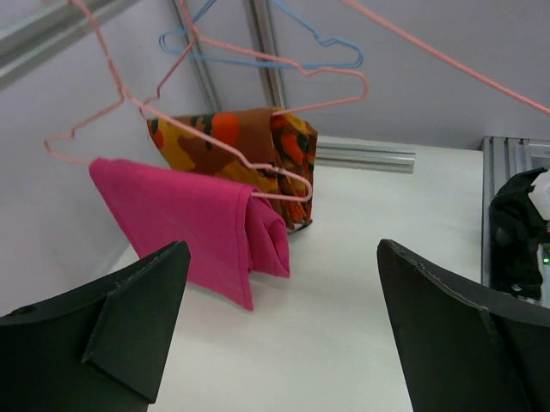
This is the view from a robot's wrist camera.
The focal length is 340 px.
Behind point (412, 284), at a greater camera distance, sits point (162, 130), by 45.1 cm.
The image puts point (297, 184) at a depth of 56.8 cm.
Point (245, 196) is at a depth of 40.4 cm.
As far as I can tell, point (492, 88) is 69.9 cm from the camera.
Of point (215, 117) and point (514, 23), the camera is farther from point (514, 23).
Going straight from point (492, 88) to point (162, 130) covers 67.0 cm.
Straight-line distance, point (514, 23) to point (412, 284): 71.6 cm.
